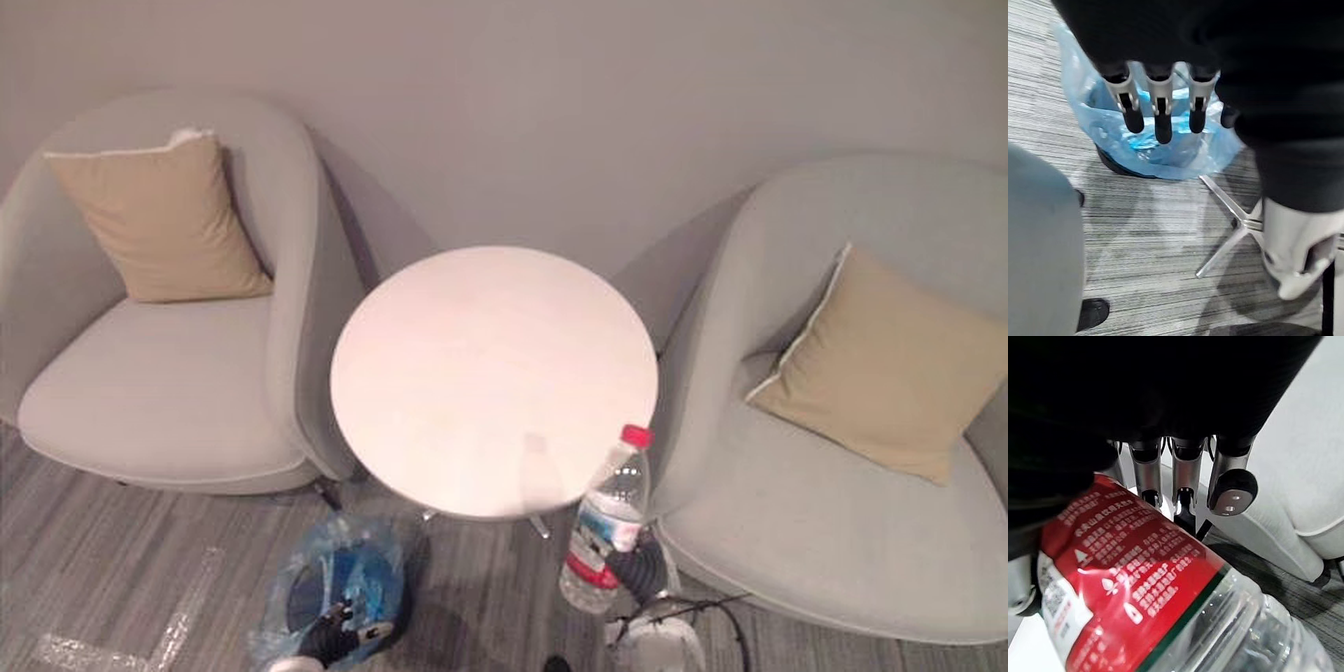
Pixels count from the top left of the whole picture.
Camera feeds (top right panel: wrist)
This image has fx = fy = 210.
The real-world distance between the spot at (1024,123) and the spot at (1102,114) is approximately 13.9 in.
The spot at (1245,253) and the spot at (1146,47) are 30.4 in apart.
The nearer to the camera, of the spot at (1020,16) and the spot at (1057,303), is the spot at (1057,303).
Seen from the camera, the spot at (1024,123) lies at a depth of 20.0 in.
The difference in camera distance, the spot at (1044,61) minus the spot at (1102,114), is 10.5 in.
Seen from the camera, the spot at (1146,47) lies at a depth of 2.6 in.
